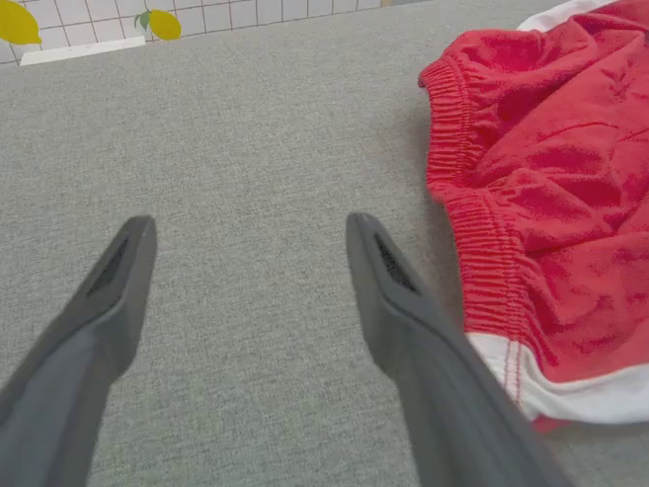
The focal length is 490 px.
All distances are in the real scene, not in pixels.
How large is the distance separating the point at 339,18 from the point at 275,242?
0.839 feet

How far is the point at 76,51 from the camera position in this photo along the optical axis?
0.754 meters

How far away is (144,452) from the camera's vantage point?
0.525ft

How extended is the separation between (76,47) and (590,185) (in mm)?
837

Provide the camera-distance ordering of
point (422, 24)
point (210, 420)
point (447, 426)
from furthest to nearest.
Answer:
point (422, 24) > point (210, 420) > point (447, 426)

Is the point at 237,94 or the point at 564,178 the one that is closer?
the point at 564,178

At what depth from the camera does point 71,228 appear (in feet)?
0.698

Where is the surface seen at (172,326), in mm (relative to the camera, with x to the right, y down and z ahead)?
(-60, 33, 187)

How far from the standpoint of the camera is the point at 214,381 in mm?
176

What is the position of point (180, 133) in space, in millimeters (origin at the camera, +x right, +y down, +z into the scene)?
(-82, -63, 263)

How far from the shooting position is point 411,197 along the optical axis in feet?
0.783

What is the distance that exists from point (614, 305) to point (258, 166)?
15.8cm

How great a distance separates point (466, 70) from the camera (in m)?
0.238

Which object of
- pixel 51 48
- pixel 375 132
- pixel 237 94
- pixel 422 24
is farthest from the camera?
pixel 51 48

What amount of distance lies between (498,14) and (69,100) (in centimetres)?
33.3

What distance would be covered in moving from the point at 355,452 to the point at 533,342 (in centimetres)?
6.7

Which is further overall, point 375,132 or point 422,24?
point 422,24

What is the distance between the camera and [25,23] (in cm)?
70.7

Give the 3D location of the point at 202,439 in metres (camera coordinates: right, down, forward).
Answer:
(-0.041, 0.066, 0.165)

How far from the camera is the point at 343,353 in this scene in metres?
0.188

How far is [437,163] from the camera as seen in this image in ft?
0.775

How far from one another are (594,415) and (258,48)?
0.296m

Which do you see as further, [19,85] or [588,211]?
[19,85]
